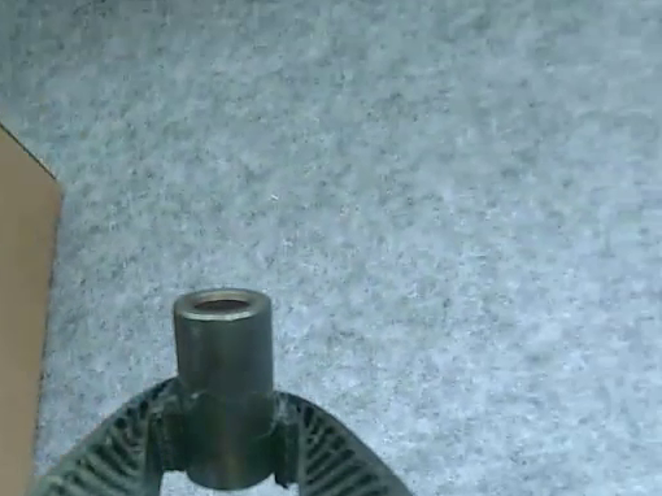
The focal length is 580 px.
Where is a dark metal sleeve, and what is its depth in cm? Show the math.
Location: (222, 326)
Edge pixels: (220, 290), (234, 489)
Size in the image = sqrt((234 - 220)^2 + (489 - 290)^2) = 199 px
Physical size: about 3.6 cm
Depth = focal length * physical size / size in the image = 580 * 3.6 / 199 = 10.5 cm
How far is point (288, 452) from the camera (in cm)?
10.7
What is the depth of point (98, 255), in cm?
21.8
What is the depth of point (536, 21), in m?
0.213
